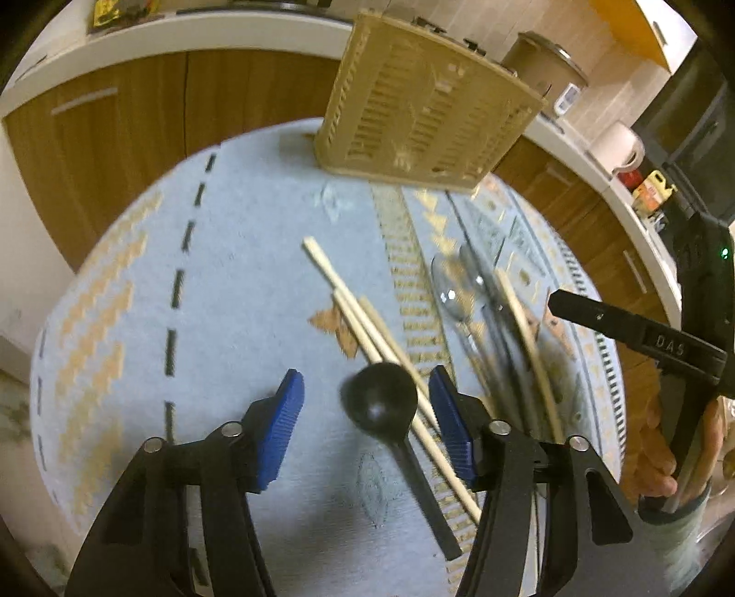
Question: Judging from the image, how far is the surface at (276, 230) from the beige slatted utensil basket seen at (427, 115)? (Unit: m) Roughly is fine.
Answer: 0.15 metres

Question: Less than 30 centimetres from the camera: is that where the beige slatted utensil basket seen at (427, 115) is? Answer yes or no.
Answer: yes

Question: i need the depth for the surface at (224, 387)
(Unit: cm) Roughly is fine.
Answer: 13 centimetres

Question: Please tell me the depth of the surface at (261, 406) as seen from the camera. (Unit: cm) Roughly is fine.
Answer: 9 centimetres

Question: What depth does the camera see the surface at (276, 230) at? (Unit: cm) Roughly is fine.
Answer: 18 centimetres

